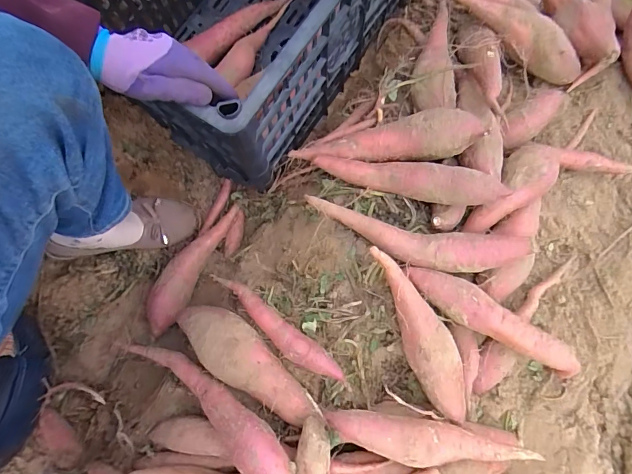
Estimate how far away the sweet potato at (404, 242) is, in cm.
50.2
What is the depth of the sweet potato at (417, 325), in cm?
47.2
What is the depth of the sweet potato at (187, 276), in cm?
62.5
